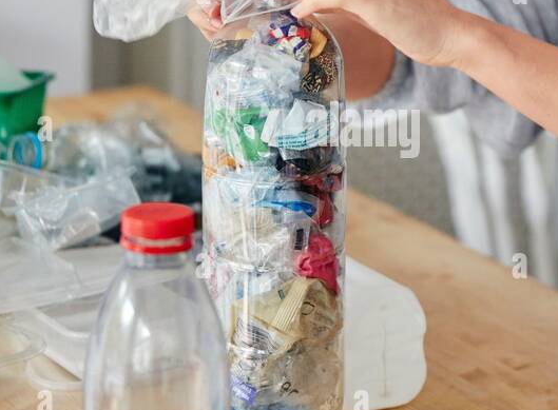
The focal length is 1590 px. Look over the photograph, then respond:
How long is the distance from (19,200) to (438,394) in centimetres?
42

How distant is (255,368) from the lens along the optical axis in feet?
3.37

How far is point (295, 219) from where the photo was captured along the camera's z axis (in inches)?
39.9

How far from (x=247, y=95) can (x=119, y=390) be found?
22 cm

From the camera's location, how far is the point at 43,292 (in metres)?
1.25

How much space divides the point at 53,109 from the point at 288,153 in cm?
94

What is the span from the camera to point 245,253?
40.0 inches

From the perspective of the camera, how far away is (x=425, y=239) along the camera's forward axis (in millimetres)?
1530

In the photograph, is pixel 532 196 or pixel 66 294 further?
pixel 532 196

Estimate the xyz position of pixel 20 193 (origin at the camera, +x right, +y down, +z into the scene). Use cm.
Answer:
(-22, -1, 139)

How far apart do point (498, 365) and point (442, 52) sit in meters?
0.28

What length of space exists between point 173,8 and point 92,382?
341 millimetres

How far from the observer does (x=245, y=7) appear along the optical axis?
41.9 inches

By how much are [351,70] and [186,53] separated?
1.25 metres

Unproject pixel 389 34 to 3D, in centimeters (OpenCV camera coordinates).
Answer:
(8, -12, 110)

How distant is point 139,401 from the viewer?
882 mm

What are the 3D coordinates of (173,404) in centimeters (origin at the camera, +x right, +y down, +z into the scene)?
(-6, 11, 89)

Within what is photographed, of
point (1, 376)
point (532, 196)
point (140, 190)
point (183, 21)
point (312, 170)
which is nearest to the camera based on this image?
point (312, 170)

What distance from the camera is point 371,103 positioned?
1464 mm

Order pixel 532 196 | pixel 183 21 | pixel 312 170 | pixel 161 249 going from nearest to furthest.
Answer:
1. pixel 161 249
2. pixel 312 170
3. pixel 532 196
4. pixel 183 21

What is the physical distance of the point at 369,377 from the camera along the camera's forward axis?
117 centimetres

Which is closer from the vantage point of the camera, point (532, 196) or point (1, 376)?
point (1, 376)

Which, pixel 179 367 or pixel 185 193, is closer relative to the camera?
pixel 179 367
